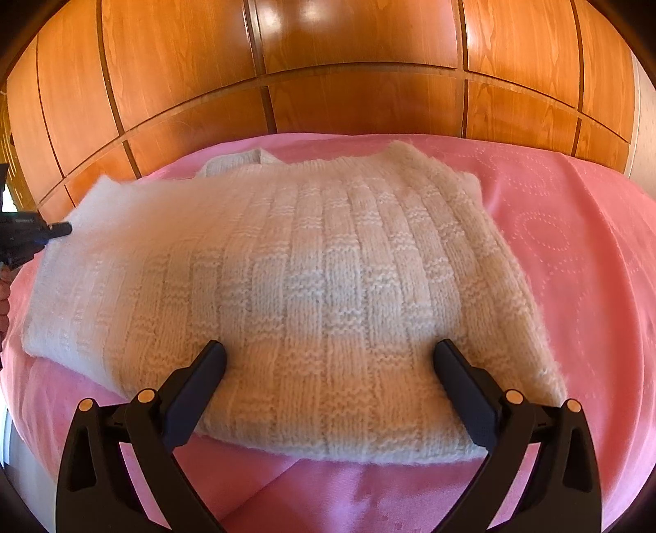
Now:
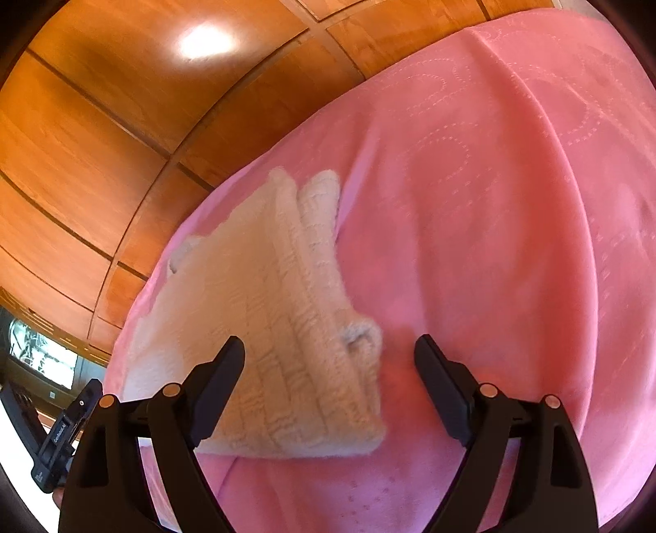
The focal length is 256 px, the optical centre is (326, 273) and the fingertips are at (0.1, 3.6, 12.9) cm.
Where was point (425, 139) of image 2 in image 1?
[536, 214]
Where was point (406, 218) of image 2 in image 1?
[534, 257]
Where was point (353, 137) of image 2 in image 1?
[478, 175]
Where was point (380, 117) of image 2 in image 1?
[501, 176]
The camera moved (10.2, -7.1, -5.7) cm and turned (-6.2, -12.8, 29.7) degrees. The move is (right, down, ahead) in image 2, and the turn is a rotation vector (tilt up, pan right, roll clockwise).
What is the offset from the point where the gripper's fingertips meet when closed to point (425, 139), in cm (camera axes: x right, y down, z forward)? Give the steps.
In image 1: (536, 214)
Lens distortion: too large to triangulate
Depth: about 19.0 cm
Right of the camera: about 8.6 cm
Down from the camera: about -11.7 cm
Offset = (right, down, depth) - fingertips = (8.6, -11.7, 19.0) - (0.1, 3.6, 12.9) = (8.5, -15.3, 6.1) cm
Is that point where the fingertips would close? no
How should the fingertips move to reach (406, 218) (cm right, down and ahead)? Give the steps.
In image 1: (534, 257)
Lens distortion: too large to triangulate
Depth: about 16.4 cm
Right of the camera: about 5.4 cm
Down from the camera: about -3.7 cm
Offset = (right, down, depth) - fingertips = (5.4, -3.7, 16.4) - (0.1, 3.6, 12.9) = (5.3, -7.3, 3.5) cm
Is that point where the fingertips would close? no
